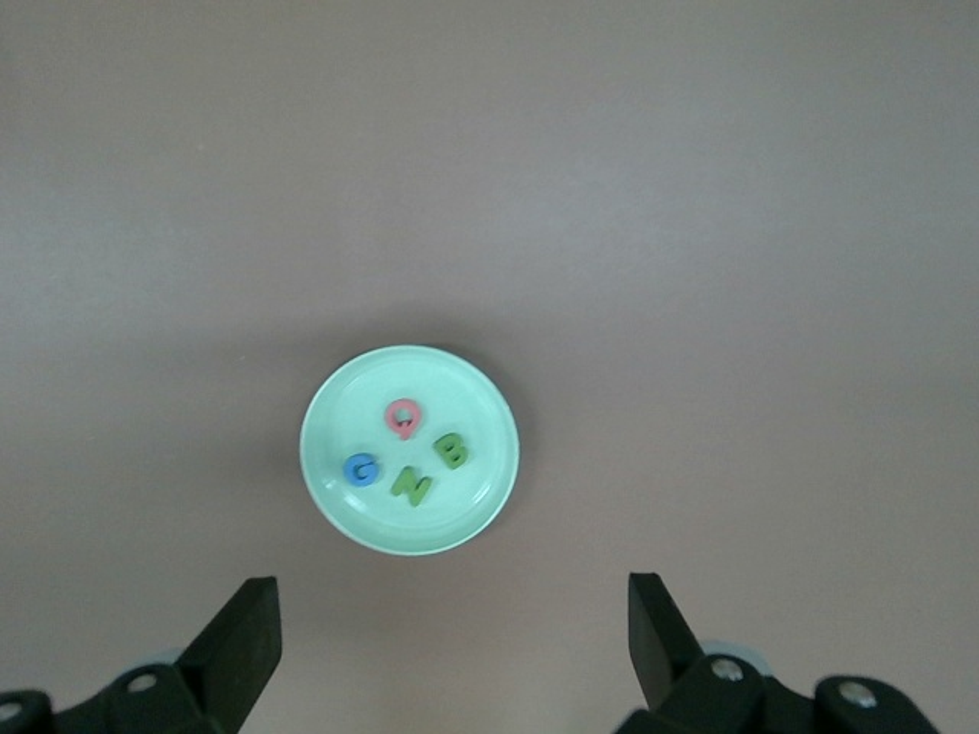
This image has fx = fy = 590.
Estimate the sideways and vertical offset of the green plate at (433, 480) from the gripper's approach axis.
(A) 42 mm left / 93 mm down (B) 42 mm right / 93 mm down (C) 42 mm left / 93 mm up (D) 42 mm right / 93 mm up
A

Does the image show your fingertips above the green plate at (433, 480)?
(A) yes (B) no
B

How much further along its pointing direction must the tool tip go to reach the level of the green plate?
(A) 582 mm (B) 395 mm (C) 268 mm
B

